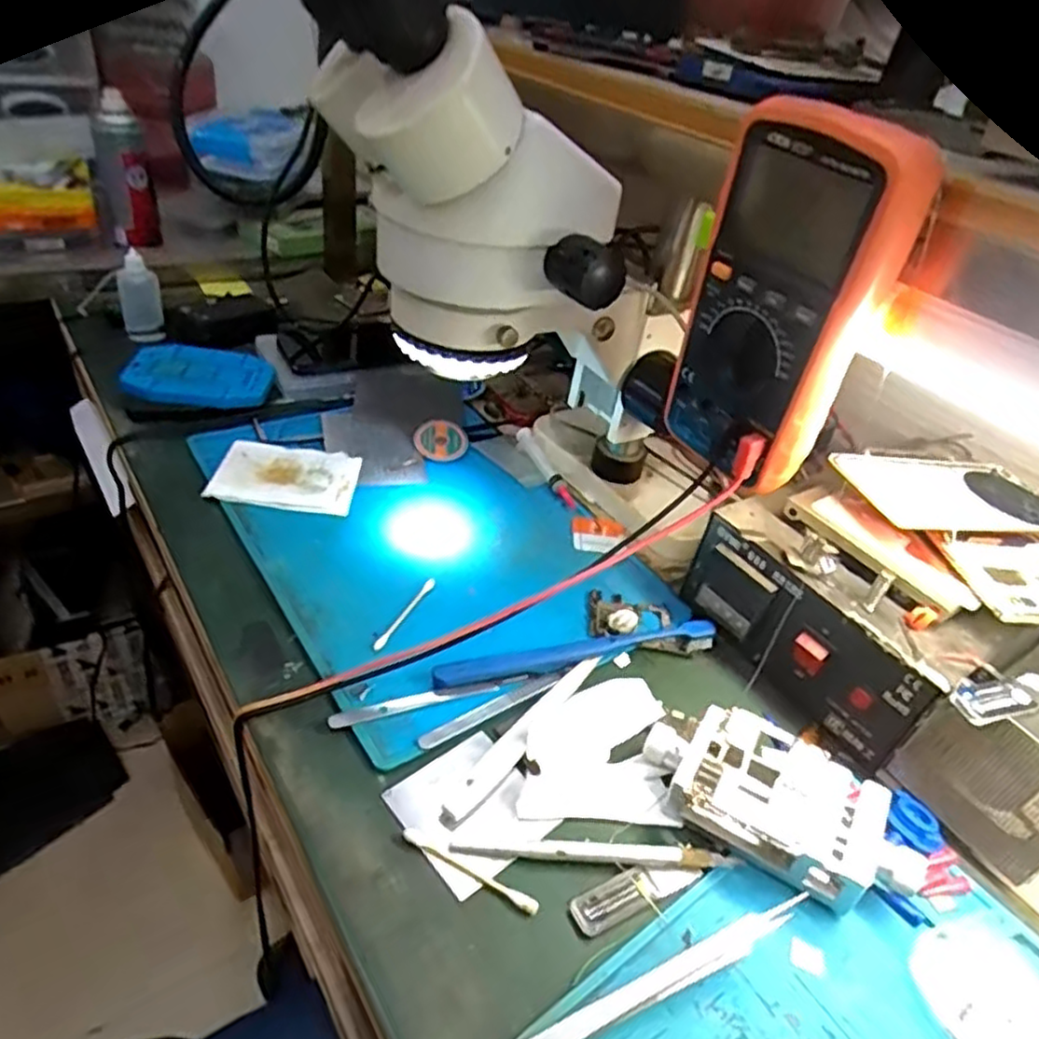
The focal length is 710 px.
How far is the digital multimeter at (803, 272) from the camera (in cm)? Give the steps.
Opposite edges: (884, 120), (747, 494)
True size ~ 20.0 cm
Apparent size = sqrt((884 - 747)**2 + (494 - 120)**2) = 398 px
Depth = focal length * true size / apparent size = 710 * 20.0 / 398 = 35.7 cm
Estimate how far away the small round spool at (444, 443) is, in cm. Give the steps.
Opposite edges: (412, 441), (469, 441)
True size ~ 4.9 cm
Apparent size = 469 - 412 = 57 px
Depth = focal length * true size / apparent size = 710 * 4.9 / 57 = 61.0 cm
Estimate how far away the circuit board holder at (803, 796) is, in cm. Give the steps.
Opposite edges: (652, 726), (922, 886)
True size ~ 16.4 cm
Apparent size = sqrt((922 - 652)**2 + (886 - 726)**2) = 314 px
Depth = focal length * true size / apparent size = 710 * 16.4 / 314 = 37.1 cm
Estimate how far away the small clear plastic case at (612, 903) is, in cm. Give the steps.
Opposite edges: (573, 922), (651, 883)
True size ~ 4.1 cm
Apparent size = sqrt((651 - 573)**2 + (922 - 883)**2) = 87 px
Depth = focal length * true size / apparent size = 710 * 4.1 / 87 = 33.5 cm
